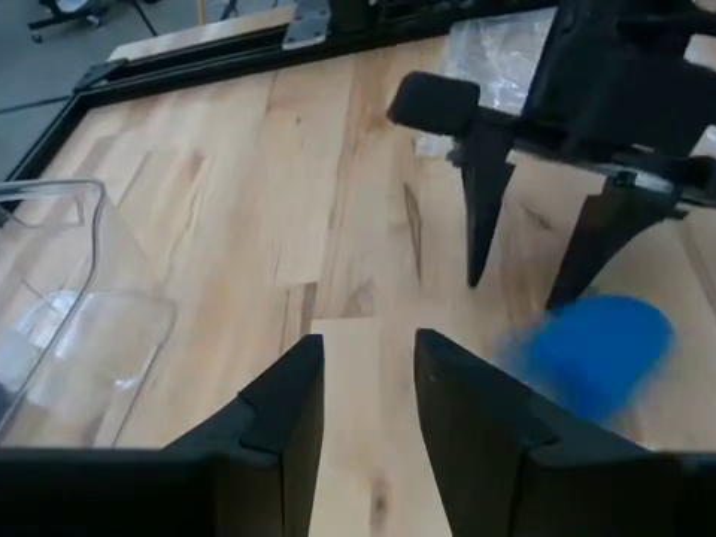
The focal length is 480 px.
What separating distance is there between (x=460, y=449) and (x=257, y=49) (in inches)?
23.47

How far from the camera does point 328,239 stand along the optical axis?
0.36 m

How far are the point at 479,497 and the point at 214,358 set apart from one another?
10.65 inches

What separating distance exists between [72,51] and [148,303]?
3.82 meters

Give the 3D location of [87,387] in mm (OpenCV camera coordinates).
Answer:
(-189, 83, 323)

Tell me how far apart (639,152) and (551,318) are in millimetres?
94

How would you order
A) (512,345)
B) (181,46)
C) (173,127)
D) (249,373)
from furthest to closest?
1. (181,46)
2. (173,127)
3. (249,373)
4. (512,345)

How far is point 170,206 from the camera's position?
17.26 inches

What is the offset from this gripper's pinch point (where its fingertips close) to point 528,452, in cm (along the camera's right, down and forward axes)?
(1.7, 0.2, -5.1)

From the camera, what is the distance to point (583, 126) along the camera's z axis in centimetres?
22.6

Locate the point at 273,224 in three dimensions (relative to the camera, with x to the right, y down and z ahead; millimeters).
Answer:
(-69, -36, 389)

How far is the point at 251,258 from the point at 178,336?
80mm

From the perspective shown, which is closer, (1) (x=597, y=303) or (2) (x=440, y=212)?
(1) (x=597, y=303)

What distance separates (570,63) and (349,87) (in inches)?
12.04

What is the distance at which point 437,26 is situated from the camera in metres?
0.52

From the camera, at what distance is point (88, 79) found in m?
0.64

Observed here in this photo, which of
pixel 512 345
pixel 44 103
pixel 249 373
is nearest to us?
pixel 512 345

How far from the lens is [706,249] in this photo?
0.953 ft

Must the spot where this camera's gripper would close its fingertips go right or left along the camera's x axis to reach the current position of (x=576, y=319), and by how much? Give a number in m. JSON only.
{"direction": "right", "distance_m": 0.107}

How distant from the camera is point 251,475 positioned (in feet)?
0.14

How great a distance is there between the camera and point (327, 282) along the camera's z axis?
337 mm

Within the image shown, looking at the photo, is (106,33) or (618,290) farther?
(106,33)

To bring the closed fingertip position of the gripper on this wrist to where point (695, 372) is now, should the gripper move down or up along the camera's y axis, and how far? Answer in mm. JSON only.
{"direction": "down", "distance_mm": 31}

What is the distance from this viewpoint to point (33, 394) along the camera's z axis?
1.082 ft

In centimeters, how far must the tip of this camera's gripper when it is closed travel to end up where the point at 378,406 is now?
17.2

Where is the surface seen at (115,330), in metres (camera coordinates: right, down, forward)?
(-0.183, 0.047, 0.352)

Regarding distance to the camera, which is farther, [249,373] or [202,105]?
[202,105]
